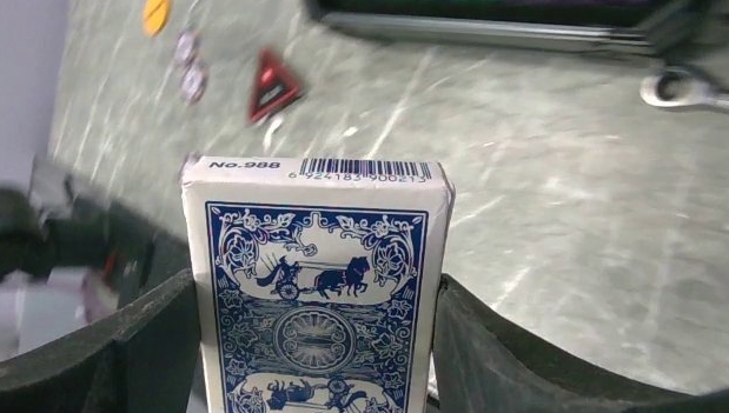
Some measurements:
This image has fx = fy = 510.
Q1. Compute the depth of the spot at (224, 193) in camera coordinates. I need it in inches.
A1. 4.8 inches.

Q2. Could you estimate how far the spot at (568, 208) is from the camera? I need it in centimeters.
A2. 26.0 centimeters.

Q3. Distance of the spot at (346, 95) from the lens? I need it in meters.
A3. 0.359 meters.

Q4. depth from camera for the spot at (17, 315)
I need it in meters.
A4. 0.668 meters.

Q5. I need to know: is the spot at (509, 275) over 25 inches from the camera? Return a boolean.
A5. False

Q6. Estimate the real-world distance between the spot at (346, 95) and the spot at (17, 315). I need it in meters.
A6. 0.603 meters.

